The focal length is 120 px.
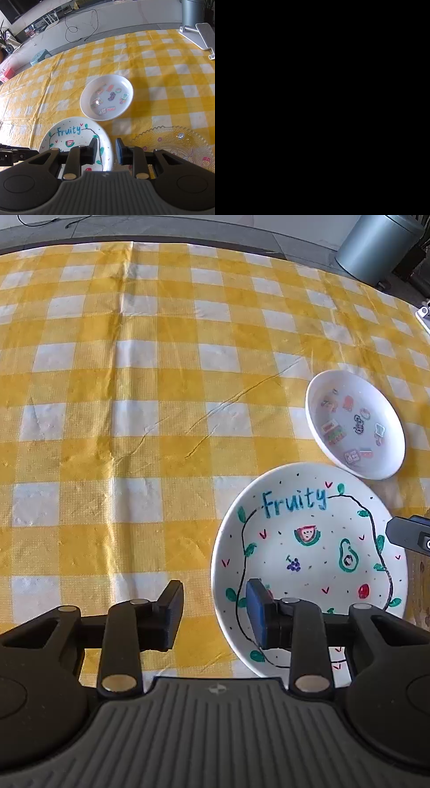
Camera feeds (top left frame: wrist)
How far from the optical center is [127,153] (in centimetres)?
9.2

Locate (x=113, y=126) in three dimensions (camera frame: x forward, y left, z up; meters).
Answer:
(0.198, -0.009, -0.030)

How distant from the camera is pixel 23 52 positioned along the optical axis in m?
1.372

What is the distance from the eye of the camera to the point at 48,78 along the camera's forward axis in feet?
1.083

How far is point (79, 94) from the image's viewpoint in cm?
25.7

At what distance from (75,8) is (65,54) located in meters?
1.332

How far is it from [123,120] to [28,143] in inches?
8.73

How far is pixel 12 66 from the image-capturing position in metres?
1.558

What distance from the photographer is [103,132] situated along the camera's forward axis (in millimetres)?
183

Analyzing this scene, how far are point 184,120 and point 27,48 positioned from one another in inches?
75.27

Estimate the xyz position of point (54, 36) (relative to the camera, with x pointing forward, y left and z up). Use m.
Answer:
(1.223, 0.631, 0.871)

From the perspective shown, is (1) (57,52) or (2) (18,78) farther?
(1) (57,52)

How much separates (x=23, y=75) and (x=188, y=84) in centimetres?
56.8

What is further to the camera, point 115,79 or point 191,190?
point 115,79

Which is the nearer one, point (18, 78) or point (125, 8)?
point (18, 78)

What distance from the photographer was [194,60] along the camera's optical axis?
0.697ft

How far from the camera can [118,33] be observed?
112.2cm

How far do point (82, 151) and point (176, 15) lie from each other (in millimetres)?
1545

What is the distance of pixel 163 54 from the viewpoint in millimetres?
245

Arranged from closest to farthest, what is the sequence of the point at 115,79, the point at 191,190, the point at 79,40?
the point at 191,190, the point at 115,79, the point at 79,40

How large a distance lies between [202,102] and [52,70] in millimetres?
392

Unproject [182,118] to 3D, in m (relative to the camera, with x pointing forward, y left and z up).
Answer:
(0.167, -0.118, -0.017)

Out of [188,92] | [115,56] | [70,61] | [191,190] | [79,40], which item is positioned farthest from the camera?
[79,40]
